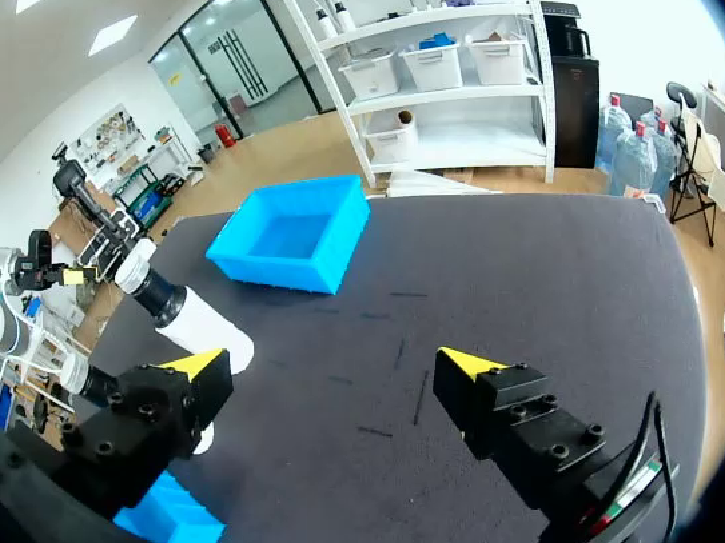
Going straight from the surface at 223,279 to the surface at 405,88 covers 137.0 centimetres.
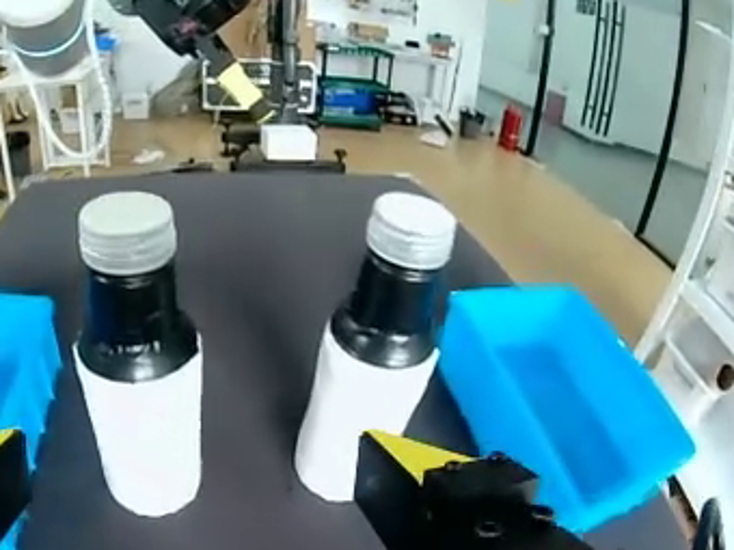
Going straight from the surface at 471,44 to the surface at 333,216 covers 493.1 centimetres.
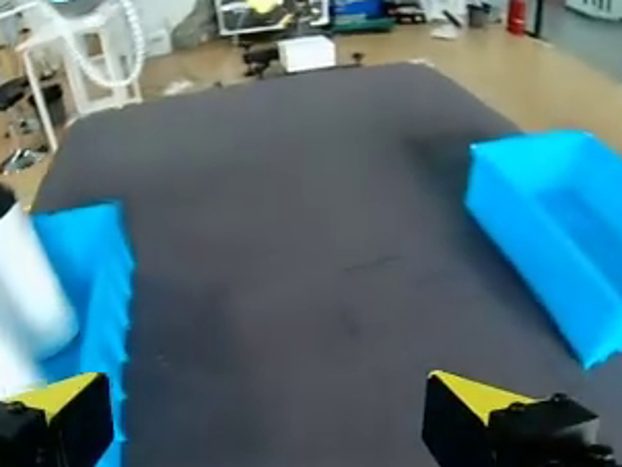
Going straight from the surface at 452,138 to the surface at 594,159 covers 19.8 centimetres.
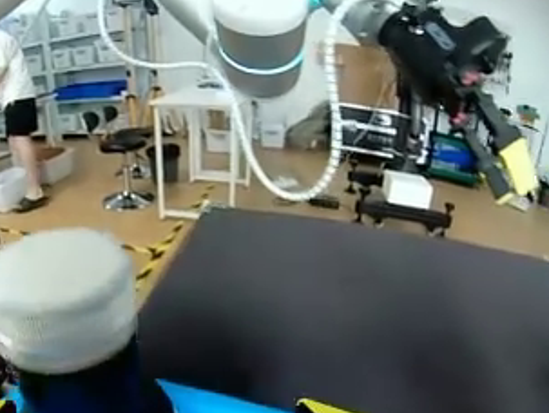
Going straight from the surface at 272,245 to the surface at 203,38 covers 28.8 centimetres.
